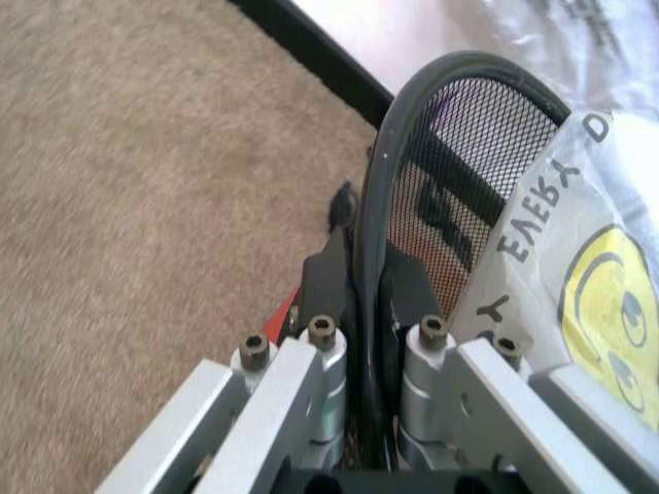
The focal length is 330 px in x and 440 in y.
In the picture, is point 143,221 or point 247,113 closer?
point 143,221

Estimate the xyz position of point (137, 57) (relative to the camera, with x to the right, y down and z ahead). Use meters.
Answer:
(-0.192, -0.142, 0.333)

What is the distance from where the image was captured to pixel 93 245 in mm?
285

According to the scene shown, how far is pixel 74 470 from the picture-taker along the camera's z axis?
25.1 cm

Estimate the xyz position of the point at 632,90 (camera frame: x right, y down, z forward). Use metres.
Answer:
(0.242, -0.094, 0.267)

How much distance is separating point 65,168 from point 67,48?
0.087 meters

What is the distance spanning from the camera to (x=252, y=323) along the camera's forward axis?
1.132 ft

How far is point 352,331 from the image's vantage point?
9.6 centimetres

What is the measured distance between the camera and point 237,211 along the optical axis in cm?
35.8

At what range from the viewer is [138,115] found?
1.060 feet

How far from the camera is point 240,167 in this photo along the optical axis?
1.208 feet

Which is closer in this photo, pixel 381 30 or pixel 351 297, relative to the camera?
pixel 351 297

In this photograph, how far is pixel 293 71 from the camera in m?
0.425

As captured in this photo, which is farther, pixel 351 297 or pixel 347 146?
pixel 347 146

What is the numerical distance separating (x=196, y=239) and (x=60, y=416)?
0.149 metres

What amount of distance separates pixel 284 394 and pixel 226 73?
36.9 cm
